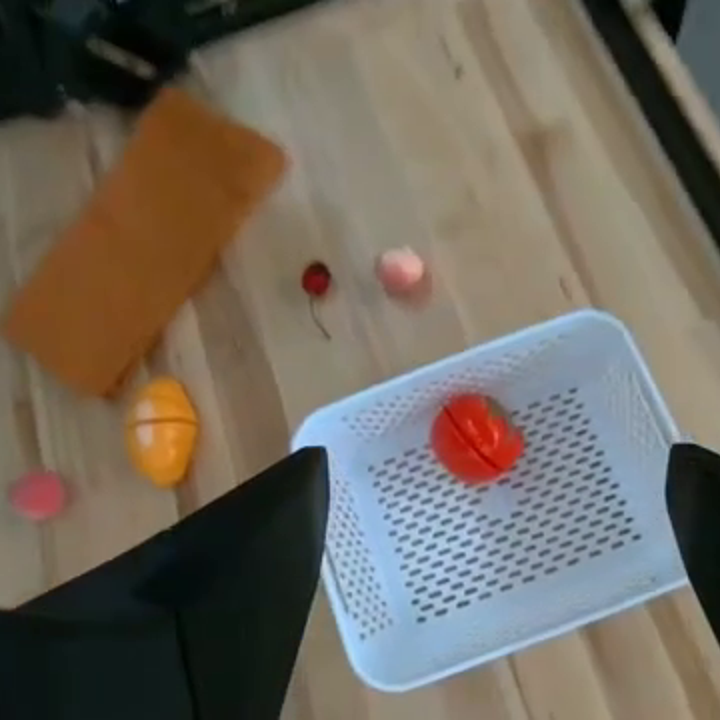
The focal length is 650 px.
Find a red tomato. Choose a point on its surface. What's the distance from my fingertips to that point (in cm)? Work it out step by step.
Where the fingertips would meet: pixel (507, 473), depth ≈ 10.9 cm
Red tomato: pixel (479, 443), depth ≈ 38.0 cm
Ahead = object depth - fingertip depth = 38.0 - 10.9 = 27.1 cm
Right of the fingertips ≈ 1.0 cm
Down from the fingertips ≈ 2.9 cm
Straight-line distance = √(ahead² + right² + down²) = √(27.1² + 1.0² + 2.9²) = 27.3 cm
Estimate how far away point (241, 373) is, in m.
0.459
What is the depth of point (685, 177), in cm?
46.3
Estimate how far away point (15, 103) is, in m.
0.538
